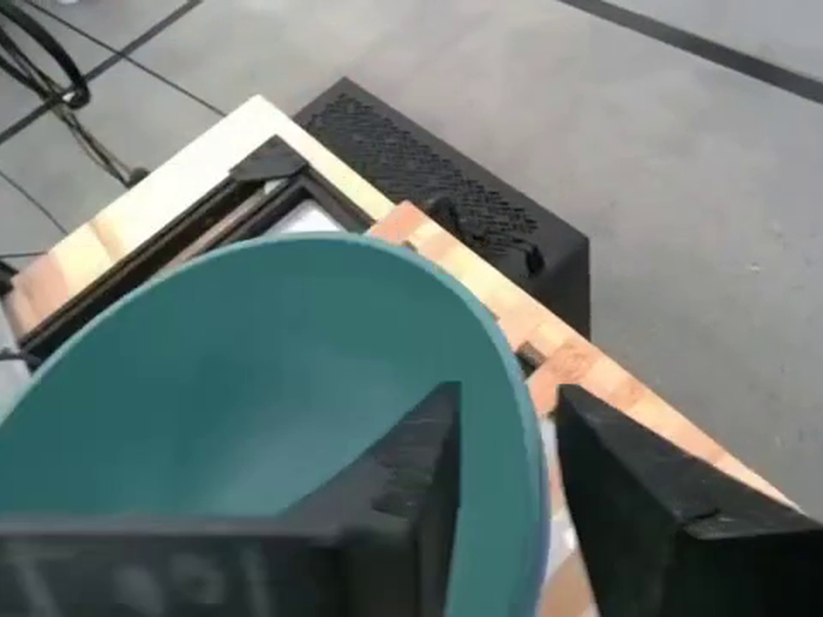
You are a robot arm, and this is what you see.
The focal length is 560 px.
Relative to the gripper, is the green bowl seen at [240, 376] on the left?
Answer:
Yes
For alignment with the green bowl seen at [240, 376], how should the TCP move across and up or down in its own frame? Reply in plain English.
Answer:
The alignment correction needed for the green bowl seen at [240, 376] in the gripper's own frame is 7.7 centimetres to the left and 2.3 centimetres down.
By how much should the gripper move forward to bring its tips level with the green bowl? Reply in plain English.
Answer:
The forward offset of the green bowl from the gripper's fingertips along the gripper's pointing direction is 5.7 centimetres.
